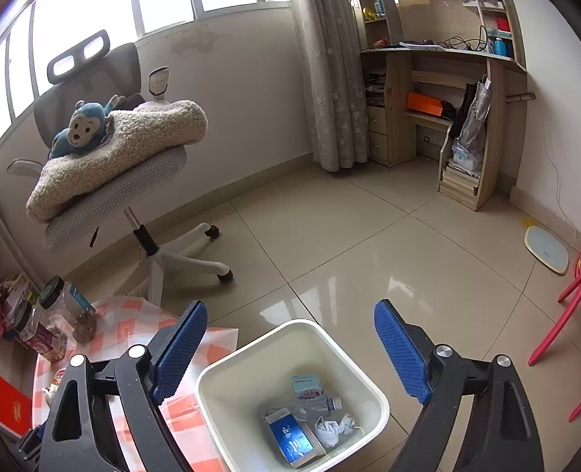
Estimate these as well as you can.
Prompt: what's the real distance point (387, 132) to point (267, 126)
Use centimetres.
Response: approximately 67.9cm

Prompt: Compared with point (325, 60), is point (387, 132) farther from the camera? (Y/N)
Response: Y

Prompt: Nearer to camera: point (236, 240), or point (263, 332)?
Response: point (263, 332)

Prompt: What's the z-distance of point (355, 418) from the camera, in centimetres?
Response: approximately 38.1cm

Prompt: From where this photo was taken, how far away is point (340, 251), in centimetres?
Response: approximately 84.4cm

